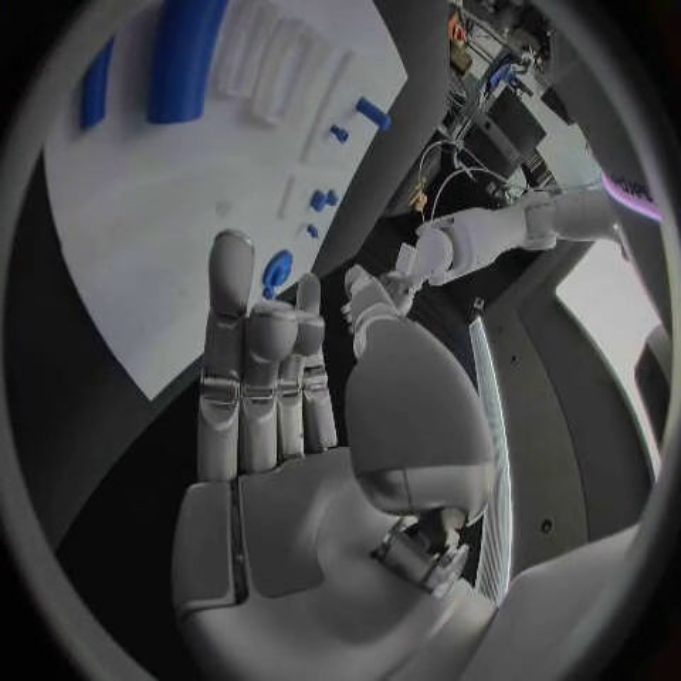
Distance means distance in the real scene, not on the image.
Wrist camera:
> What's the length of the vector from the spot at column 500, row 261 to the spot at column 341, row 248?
261 cm.
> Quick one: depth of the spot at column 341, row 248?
56 cm.
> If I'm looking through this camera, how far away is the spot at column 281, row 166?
16 cm.
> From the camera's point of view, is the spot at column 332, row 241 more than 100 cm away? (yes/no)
No.
